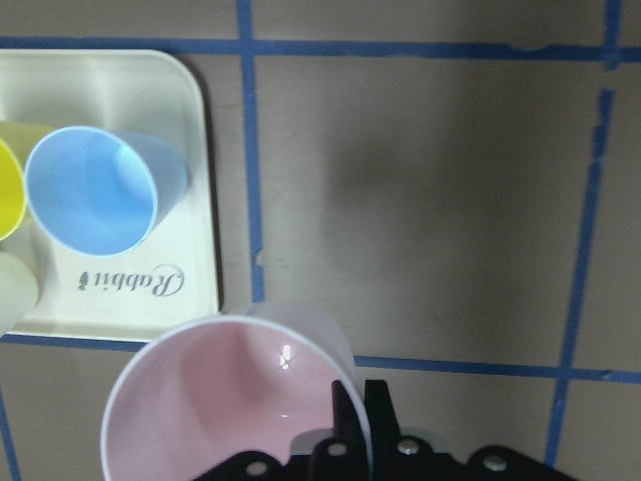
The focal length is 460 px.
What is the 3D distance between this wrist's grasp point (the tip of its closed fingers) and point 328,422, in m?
0.054

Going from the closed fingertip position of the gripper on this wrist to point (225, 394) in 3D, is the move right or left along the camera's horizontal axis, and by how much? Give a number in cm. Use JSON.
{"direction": "left", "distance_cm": 5.4}

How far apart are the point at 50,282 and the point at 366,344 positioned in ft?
0.856

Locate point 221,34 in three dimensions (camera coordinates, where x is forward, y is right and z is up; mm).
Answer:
(316, -69, 142)

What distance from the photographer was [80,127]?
0.824 ft

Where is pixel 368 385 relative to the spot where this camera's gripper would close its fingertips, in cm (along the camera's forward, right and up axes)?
(-0.8, 0.2, 1.1)

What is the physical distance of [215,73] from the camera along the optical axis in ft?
1.062

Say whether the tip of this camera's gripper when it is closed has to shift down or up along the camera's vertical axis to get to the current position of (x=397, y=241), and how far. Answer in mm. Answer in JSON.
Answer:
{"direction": "up", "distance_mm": 59}

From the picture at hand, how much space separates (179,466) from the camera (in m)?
0.167

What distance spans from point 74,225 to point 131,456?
0.600 ft

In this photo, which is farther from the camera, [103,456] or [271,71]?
[271,71]

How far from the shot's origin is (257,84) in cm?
32.4

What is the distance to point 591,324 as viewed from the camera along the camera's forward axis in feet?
1.164

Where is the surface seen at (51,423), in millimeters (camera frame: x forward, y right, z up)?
(420, -247, -164)

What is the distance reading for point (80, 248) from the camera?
0.276 m

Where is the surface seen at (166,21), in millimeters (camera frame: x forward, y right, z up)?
(316, -107, 151)

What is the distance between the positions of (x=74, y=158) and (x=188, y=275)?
0.119m

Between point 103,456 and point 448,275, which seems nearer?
point 103,456

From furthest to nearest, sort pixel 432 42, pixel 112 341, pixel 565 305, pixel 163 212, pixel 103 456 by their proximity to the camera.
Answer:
pixel 112 341, pixel 565 305, pixel 432 42, pixel 163 212, pixel 103 456

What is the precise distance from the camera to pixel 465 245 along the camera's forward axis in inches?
13.58

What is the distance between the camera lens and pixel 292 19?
31.0 cm

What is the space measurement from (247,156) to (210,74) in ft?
0.201

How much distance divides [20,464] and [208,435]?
373 millimetres

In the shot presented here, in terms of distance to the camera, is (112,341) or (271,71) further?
(112,341)

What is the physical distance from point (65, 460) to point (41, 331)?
137mm

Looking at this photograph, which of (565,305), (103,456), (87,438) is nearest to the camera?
(103,456)

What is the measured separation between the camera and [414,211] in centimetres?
34.1
